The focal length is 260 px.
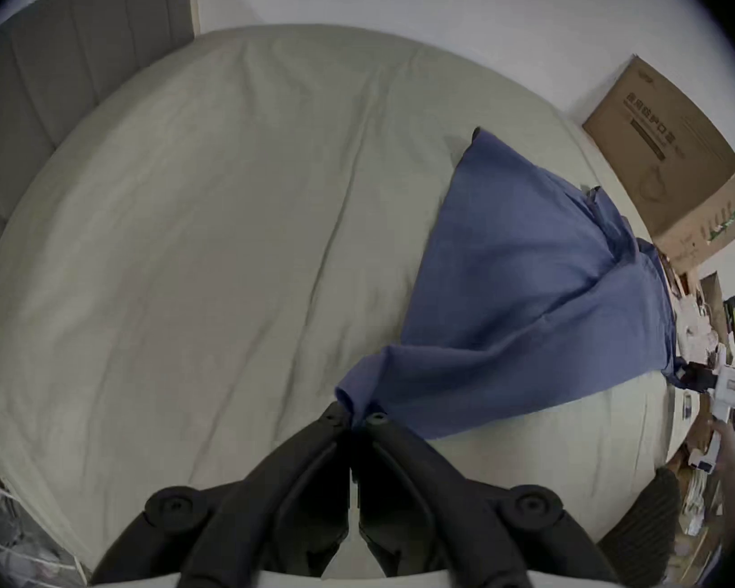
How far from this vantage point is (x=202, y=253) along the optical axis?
0.498 ft

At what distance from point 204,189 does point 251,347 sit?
0.456ft

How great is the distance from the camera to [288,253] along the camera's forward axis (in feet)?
0.541

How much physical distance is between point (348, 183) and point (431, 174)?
86mm

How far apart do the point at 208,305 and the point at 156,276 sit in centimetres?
5.1

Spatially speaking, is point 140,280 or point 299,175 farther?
point 299,175

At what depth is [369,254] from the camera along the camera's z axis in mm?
177

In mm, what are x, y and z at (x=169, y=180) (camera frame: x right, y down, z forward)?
(-175, -104, 168)

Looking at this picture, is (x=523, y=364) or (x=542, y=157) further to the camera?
(x=542, y=157)

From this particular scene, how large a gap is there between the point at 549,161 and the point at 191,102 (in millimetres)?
554

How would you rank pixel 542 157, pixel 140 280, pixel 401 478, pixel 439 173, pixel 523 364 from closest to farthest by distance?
pixel 401 478 → pixel 140 280 → pixel 523 364 → pixel 439 173 → pixel 542 157

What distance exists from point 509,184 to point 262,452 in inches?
13.21

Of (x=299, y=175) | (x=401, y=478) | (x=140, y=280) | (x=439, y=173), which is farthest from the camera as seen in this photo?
(x=439, y=173)

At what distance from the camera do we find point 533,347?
17.2 centimetres

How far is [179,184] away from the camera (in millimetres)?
168

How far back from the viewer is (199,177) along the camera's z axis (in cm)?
17.5

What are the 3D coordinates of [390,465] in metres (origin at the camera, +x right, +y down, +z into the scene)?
(0.008, 0.052, 0.067)

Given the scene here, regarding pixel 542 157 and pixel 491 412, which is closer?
pixel 491 412

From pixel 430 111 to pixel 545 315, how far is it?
0.960 ft

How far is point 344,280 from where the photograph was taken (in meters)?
0.166

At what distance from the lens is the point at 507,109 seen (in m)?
0.389

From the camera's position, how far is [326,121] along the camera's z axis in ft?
0.755

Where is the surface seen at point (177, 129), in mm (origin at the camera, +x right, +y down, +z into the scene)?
(-209, -187, 194)
